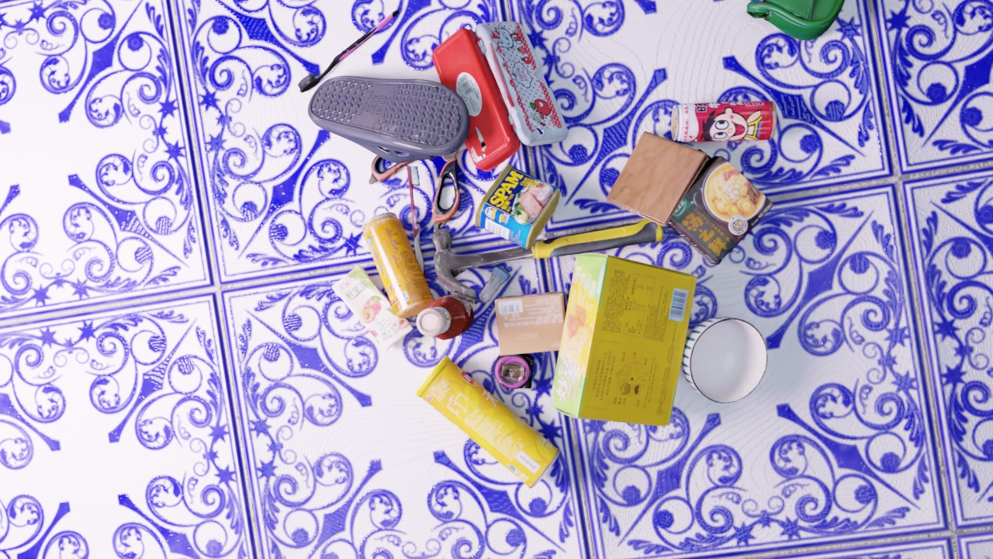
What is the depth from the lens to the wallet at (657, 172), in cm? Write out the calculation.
Edges: (678, 142), (638, 214)
Physical size parallel to the image plane ≈ 11.4 cm
Size in the image = √((678 − 638)² + (214 − 142)²) = 82 px
Focal length ≈ 710 px
Distance = focal length × physical size ÷ size in the image = 710 × 11.4 ÷ 82 = 98.7 cm
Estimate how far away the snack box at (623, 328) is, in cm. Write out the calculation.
Edges: (636, 261), (607, 420)
Physical size parallel to the image plane ≈ 21.4 cm
Size in the image = √((636 − 607)² + (420 − 261)²) = 162 px
Distance = focal length × physical size ÷ size in the image = 710 × 21.4 ÷ 162 = 93.8 cm
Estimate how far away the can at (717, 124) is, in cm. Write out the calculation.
Edges: (670, 123), (777, 120)
Physical size parallel to the image plane ≈ 14.7 cm
Size in the image = √((777 − 670)² + (123 − 120)²) = 107 px
Distance = focal length × physical size ÷ size in the image = 710 × 14.7 ÷ 107 = 97.5 cm
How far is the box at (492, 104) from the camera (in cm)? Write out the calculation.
Edges: (462, 28), (514, 153)
Physical size parallel to the image plane ≈ 18.9 cm
Size in the image = √((514 − 462)² + (153 − 28)²) = 135 px
Distance = focal length × physical size ÷ size in the image = 710 × 18.9 ÷ 135 = 99.4 cm
